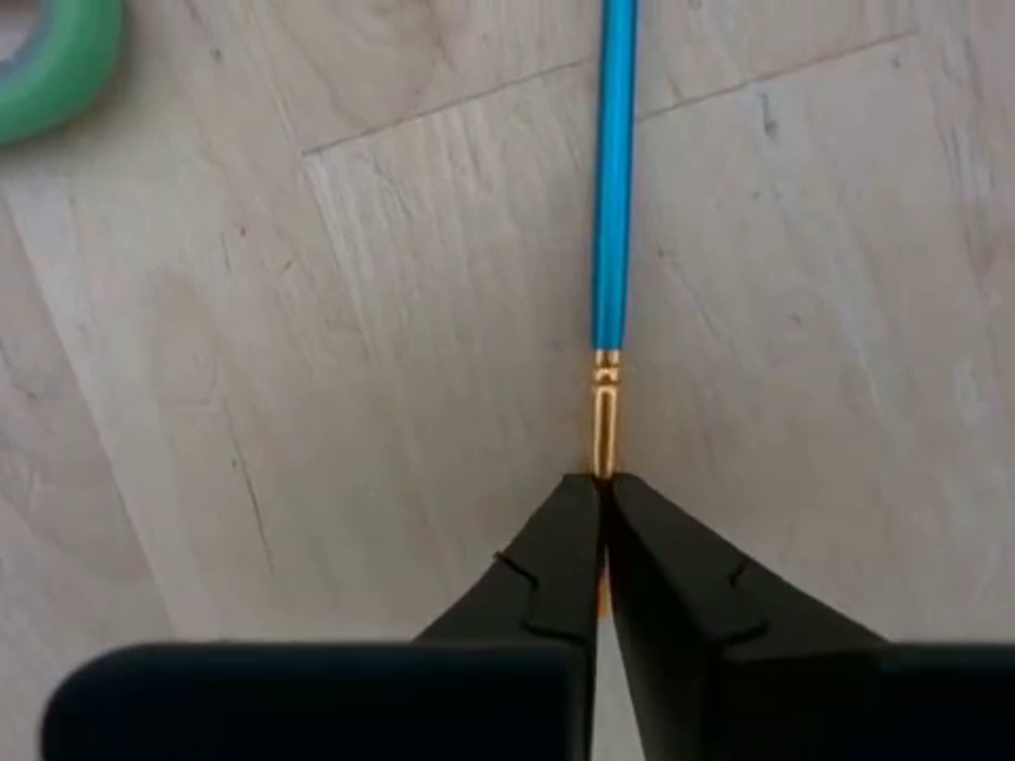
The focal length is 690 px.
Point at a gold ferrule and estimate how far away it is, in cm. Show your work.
Location: (605, 358)
Endpoints: (606, 351), (606, 478)
Apparent span = 478 - 351 = 127 px
Real span ≈ 1.9 cm
Depth = focal length · real span / apparent span = 690 · 1.9 / 127 = 10.3 cm
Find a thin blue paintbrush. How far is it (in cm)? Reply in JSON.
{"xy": [616, 115], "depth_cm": 9.1}
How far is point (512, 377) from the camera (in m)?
0.10
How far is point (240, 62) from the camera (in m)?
0.09
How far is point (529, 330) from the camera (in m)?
0.10
